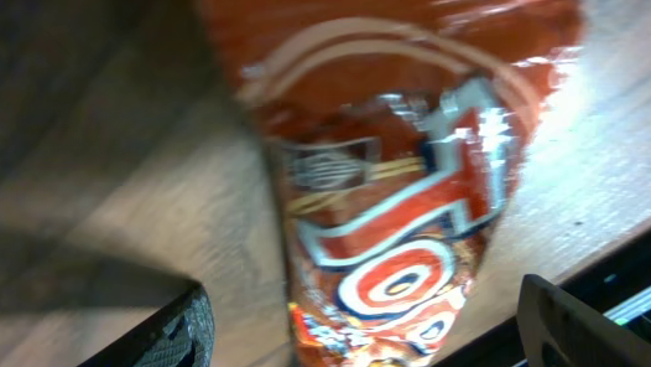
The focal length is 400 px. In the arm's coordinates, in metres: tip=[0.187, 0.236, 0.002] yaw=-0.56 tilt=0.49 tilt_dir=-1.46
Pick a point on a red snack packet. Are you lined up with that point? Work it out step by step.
Red snack packet: at (391, 57)
Where the gripper would land: (355, 317)
Error right in the image ≈ 0.005 m
Error up in the image ≈ 0.068 m
Image right, in the arm's axes = (cos(yaw), sin(yaw)) = (cos(-0.56), sin(-0.56)) = (0.847, -0.531)
Image up, in the arm's axes = (-sin(yaw), cos(yaw)) = (0.531, 0.847)
Move = error right * image right + error up * image up = 0.005 * (0.847, -0.531) + 0.068 * (0.531, 0.847) = (0.040, 0.055) m
Target = tip + move = (0.187, 0.236) + (0.040, 0.055) = (0.227, 0.291) m
Length of the move = sqrt(0.040^2 + 0.055^2) = 0.068 m
Lined up (within 0.02 m)? 0.068 >= 0.02, so no
